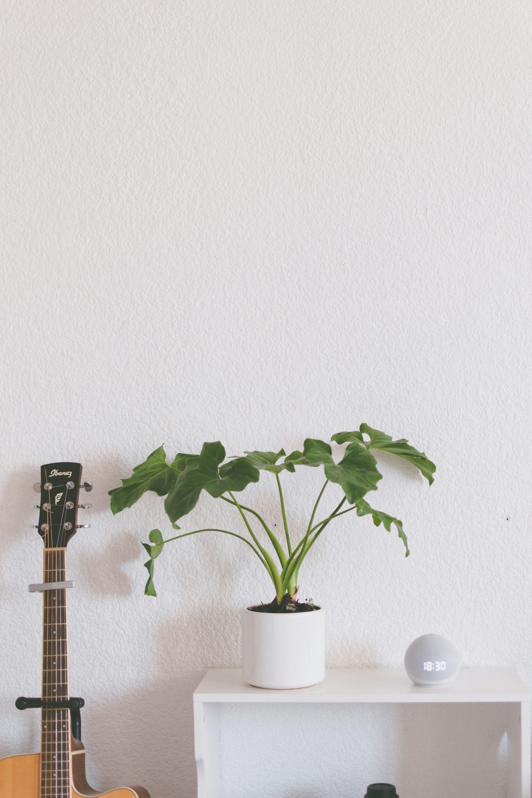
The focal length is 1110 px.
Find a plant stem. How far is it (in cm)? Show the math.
Position in the image: (301, 555)
Edge pixels: (289, 592), (325, 480)
Apparent size = √((325 - 289)² + (592 - 480)²) = 118 px
True size ≈ 22.0 cm
Distance = focal length · true size / apparent size = 1110 · 22.0 / 118 = 206.9 cm
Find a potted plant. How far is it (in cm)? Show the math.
Position in the image: (281, 617)
Edge pixels: (263, 452), (291, 687)
Apparent size = √((291 - 263)² + (687 - 452)²) = 237 px
True size ≈ 42.7 cm
Distance = focal length · true size / apparent size = 1110 · 42.7 / 237 = 200.0 cm
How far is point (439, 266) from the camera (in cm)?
220.7
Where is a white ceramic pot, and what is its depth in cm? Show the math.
Position in the image: (283, 649)
Edge pixels: (242, 647), (324, 649)
Apparent size = √((324 - 242)² + (649 - 647)²) = 82 px
True size ≈ 14.9 cm
Distance = focal length · true size / apparent size = 1110 · 14.9 / 82 = 201.7 cm
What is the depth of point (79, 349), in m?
2.25
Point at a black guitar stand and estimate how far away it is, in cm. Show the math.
Position in the image: (57, 705)
Edge pixels: (17, 698), (81, 717)
Apparent size = √((81 - 17)² + (717 - 698)²) = 67 px
True size ≈ 12.4 cm
Distance = focal length · true size / apparent size = 1110 · 12.4 / 67 = 205.4 cm
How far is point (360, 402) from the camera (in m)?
2.20
